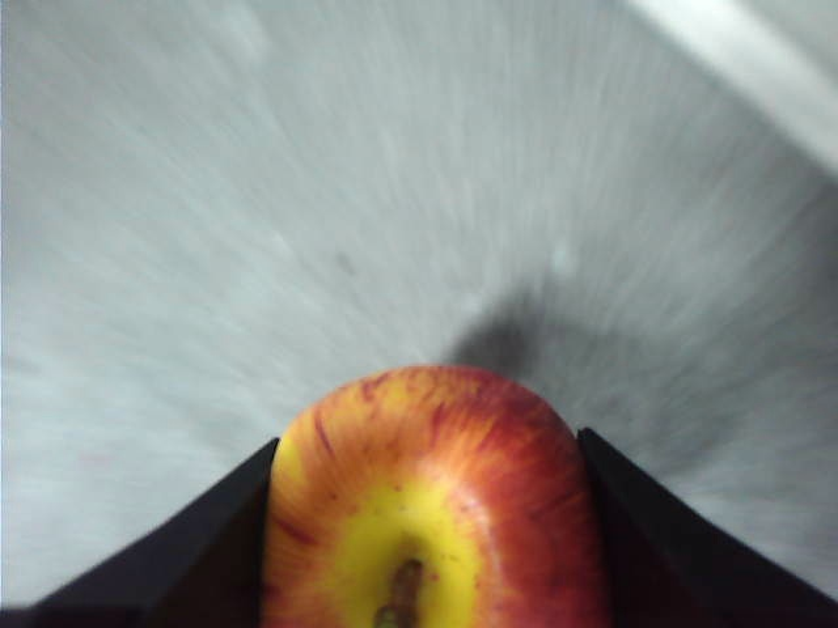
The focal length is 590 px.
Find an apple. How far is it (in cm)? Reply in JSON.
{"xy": [432, 504], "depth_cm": 8.8}
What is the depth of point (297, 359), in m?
0.19
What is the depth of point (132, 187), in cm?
20.2
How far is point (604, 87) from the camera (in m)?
0.18
